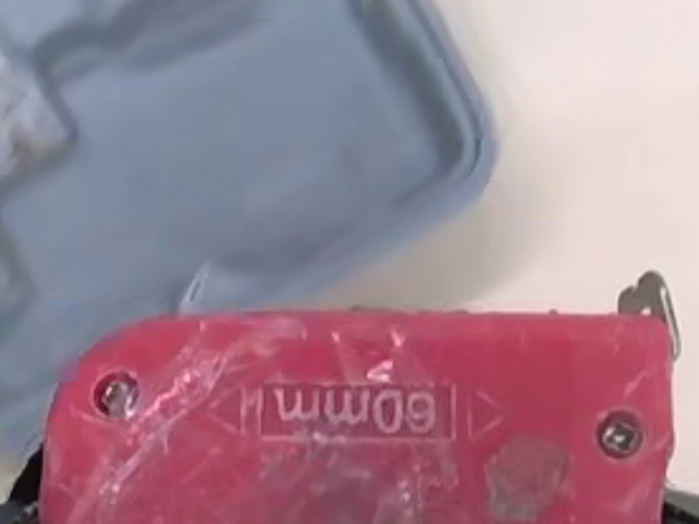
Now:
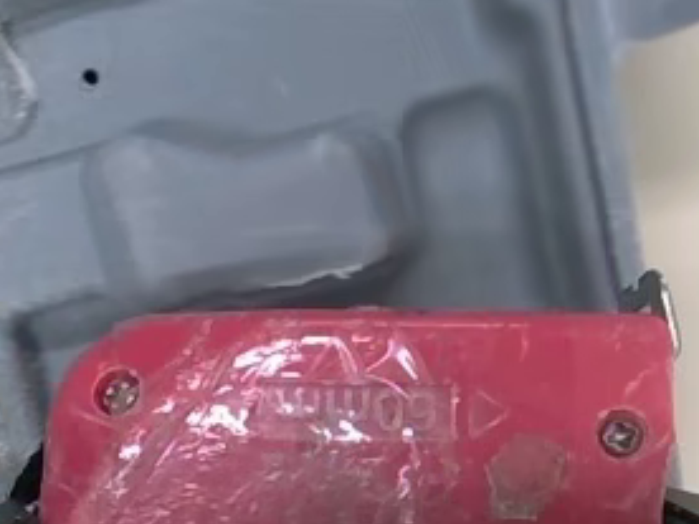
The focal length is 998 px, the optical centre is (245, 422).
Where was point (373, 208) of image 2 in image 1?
out of view
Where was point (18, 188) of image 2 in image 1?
out of view
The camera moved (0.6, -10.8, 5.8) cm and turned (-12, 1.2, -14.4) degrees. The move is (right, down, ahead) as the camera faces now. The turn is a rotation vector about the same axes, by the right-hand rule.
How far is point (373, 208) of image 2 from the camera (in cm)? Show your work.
Same point in image 1: out of view, so can't triangulate
Depth ≈ 11.4 cm
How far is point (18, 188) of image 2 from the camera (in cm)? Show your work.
Same point in image 1: out of view, so can't triangulate
Depth ≈ 11.5 cm
